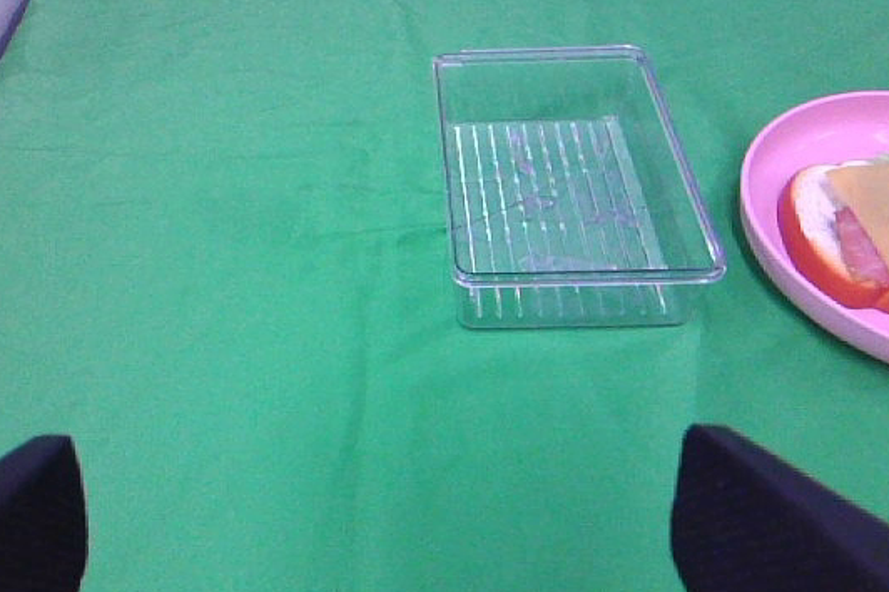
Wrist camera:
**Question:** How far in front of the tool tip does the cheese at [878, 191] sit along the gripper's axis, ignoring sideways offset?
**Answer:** Close to 0.341 m.

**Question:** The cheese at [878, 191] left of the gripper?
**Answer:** no

